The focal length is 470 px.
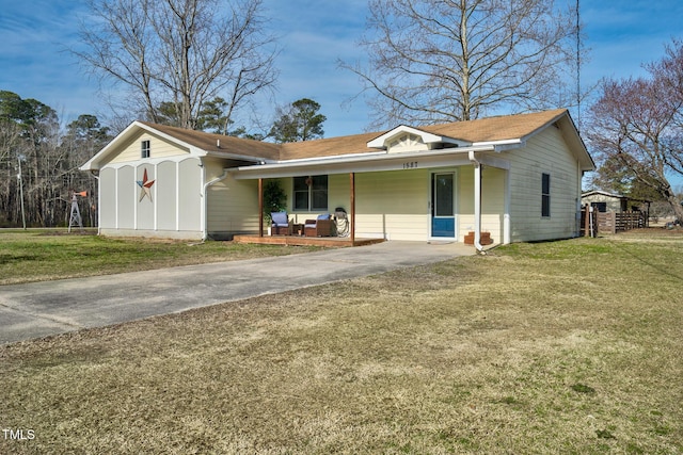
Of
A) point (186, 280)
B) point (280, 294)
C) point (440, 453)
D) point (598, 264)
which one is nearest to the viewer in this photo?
point (440, 453)

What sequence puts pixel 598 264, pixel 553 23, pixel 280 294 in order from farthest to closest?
pixel 553 23 > pixel 598 264 > pixel 280 294

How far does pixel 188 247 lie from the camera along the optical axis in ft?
43.9

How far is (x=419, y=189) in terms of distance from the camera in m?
13.9

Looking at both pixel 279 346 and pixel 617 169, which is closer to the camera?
pixel 279 346

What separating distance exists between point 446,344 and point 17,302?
5111 mm

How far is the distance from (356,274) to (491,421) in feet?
17.6

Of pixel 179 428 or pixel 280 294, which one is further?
pixel 280 294

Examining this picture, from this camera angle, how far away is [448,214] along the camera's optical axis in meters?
13.4

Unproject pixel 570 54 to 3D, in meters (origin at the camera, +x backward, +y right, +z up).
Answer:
(-22.33, 10.98, 8.29)

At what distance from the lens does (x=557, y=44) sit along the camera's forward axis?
22422 millimetres

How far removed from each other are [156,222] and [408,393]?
1579cm

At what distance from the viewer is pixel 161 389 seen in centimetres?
291

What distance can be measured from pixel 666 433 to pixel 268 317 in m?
3.49

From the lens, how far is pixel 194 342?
3949 mm

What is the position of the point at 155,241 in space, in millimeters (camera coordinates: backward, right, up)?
(-16172, -6467, -482)

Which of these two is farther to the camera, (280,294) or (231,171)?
(231,171)

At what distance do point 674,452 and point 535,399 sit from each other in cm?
73

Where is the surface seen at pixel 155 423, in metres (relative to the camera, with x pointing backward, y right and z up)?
(-2.46, -0.98, -1.04)

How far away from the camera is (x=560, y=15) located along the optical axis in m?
22.1

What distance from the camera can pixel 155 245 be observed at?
563 inches

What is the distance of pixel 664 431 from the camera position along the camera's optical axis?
2.36 metres

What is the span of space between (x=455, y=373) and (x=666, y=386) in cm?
130
